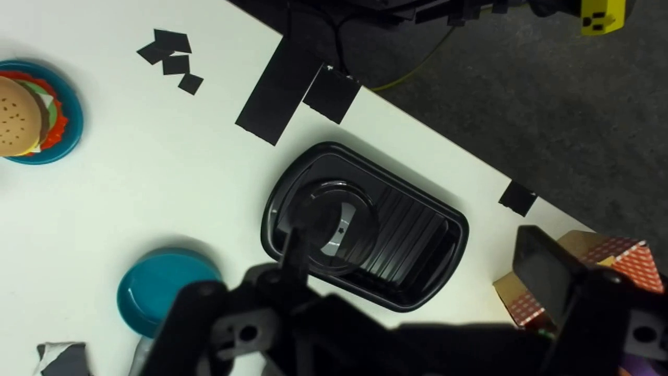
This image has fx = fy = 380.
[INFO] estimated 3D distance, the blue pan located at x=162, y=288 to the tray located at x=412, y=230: 31.1 cm
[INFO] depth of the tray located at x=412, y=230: 47.8 cm
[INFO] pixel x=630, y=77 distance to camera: 130.0 cm
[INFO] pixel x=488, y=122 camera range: 126.5 cm
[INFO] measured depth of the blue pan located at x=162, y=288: 45.9 cm
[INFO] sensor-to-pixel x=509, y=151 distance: 130.3 cm
